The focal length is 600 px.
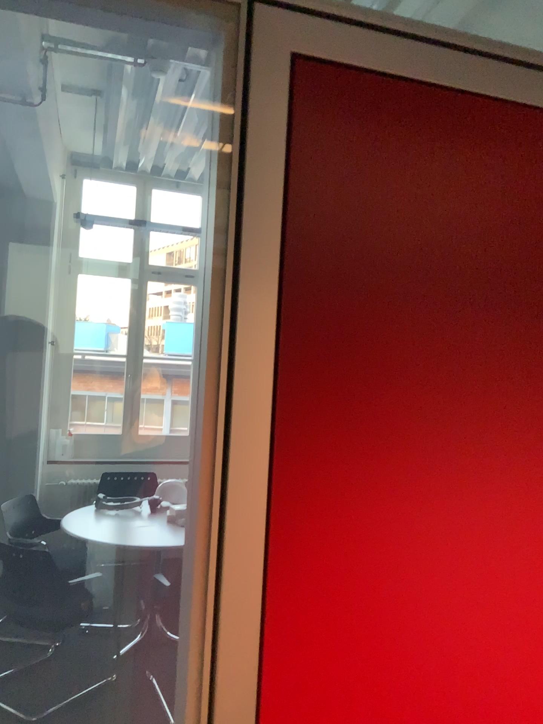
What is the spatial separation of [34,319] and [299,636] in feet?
15.3

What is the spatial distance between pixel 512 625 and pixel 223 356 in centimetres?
54

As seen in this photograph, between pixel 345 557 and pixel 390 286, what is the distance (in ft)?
1.12

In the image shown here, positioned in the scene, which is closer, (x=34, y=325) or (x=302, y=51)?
(x=302, y=51)

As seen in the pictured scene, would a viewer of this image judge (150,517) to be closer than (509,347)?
No

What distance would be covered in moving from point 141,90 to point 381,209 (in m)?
3.49

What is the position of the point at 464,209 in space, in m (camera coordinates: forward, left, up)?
(0.79, -0.25, 0.19)

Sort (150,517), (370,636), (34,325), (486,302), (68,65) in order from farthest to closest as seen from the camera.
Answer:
(34,325)
(150,517)
(68,65)
(486,302)
(370,636)

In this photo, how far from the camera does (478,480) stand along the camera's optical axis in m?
0.79

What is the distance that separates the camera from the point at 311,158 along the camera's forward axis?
2.39 feet

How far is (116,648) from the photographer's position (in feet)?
11.7

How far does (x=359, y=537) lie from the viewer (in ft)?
2.43

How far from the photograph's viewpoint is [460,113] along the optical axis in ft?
2.60

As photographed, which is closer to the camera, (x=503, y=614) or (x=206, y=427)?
(x=206, y=427)

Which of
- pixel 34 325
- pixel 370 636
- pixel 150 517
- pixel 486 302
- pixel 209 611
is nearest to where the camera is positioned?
pixel 209 611

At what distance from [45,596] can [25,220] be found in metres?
2.88

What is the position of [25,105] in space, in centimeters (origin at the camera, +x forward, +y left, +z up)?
(307, 125, 128)

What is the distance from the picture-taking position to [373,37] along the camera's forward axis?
0.76 meters

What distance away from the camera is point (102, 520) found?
3.73 metres

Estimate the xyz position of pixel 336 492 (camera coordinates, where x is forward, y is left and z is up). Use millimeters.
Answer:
(733, -81, -168)

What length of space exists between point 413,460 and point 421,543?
0.11 m

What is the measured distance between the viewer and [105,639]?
12.0 ft

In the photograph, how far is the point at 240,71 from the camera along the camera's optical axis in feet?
2.32
